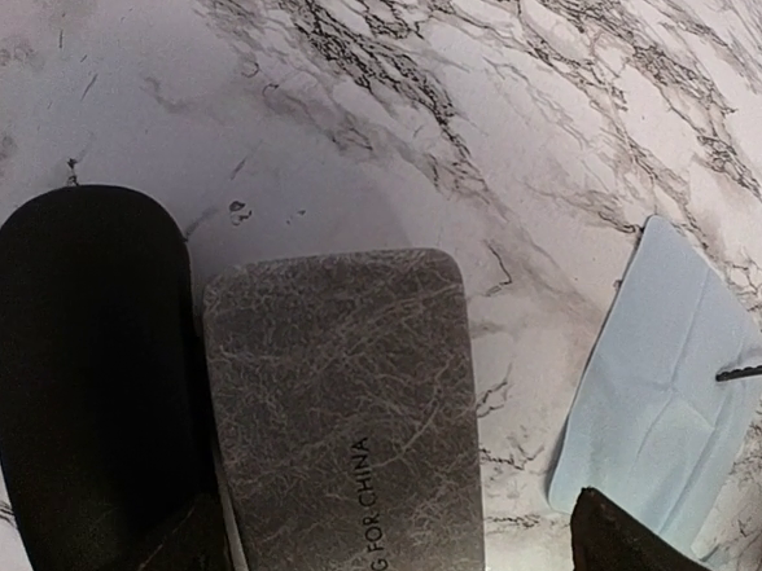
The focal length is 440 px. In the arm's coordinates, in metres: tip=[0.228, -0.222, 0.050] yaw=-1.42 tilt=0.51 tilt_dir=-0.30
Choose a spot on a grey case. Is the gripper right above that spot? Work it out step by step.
Grey case: at (345, 416)
Where the gripper would land: (386, 504)
Gap right in the picture: about -0.009 m
Gap up in the picture: about 0.025 m
Picture right, in the arm's axes = (cos(yaw), sin(yaw)) = (cos(-1.42), sin(-1.42)) = (0.150, -0.989)
Picture up, in the arm's axes = (-sin(yaw), cos(yaw)) = (0.989, 0.150)
Move = gap right * picture right + gap up * picture up = -0.009 * (0.150, -0.989) + 0.025 * (0.989, 0.150) = (0.023, 0.013) m
Goal = tip + move = (0.228, -0.222) + (0.023, 0.013) = (0.251, -0.209) m
Distance to move = sqrt(0.023^2 + 0.013^2) = 0.026 m
Lined up (within 0.02 m)? 0.026 >= 0.02, so no
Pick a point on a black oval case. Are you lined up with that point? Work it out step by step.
Black oval case: at (84, 389)
Where the gripper would land: (386, 504)
Gap right in the picture: about -0.075 m
Gap up in the picture: about 0.032 m
Picture right, in the arm's axes = (cos(yaw), sin(yaw)) = (cos(-1.42), sin(-1.42)) = (0.150, -0.989)
Picture up, in the arm's axes = (-sin(yaw), cos(yaw)) = (0.989, 0.150)
Move = gap right * picture right + gap up * picture up = -0.075 * (0.150, -0.989) + 0.032 * (0.989, 0.150) = (0.020, 0.079) m
Goal = tip + move = (0.228, -0.222) + (0.020, 0.079) = (0.248, -0.143) m
Distance to move = sqrt(0.020^2 + 0.079^2) = 0.081 m
Lined up (within 0.02 m)? 0.081 >= 0.02, so no
